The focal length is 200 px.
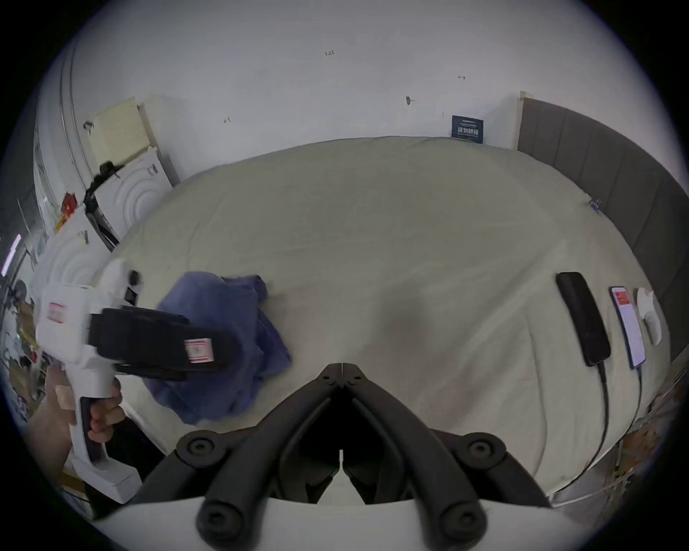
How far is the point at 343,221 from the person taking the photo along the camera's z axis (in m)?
0.332

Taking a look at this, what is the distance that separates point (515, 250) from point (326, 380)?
0.316m

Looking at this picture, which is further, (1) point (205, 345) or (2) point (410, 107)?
(2) point (410, 107)

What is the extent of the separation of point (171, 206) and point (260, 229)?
2.309 feet

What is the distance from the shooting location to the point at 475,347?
0.168 meters

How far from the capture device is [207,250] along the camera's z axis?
1.144 ft

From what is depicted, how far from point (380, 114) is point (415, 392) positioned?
1.055 m

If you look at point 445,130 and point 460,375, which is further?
point 445,130

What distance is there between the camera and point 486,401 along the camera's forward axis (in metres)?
0.132

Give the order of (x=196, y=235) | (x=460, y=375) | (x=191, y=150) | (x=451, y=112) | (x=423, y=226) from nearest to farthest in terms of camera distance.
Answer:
(x=460, y=375) < (x=423, y=226) < (x=196, y=235) < (x=451, y=112) < (x=191, y=150)

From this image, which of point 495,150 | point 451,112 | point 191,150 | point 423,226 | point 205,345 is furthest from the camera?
point 191,150

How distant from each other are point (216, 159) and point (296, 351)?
4.481 ft

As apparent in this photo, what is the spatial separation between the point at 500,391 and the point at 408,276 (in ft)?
0.541

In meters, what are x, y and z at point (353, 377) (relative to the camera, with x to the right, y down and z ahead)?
(0.004, 0.046, 0.086)

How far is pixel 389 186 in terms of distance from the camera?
39.4cm

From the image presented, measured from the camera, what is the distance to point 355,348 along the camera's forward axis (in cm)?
19.2

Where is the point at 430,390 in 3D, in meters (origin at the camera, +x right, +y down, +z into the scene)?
(0.076, 0.102, 0.153)

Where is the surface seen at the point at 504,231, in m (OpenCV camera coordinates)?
(0.262, -0.073, 0.262)

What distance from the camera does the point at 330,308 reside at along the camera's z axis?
0.227 meters

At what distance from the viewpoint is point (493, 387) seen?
138 mm

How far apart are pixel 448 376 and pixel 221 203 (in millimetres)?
645

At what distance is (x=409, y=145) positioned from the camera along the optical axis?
62.0 cm

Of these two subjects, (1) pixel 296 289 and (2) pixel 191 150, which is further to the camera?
(2) pixel 191 150
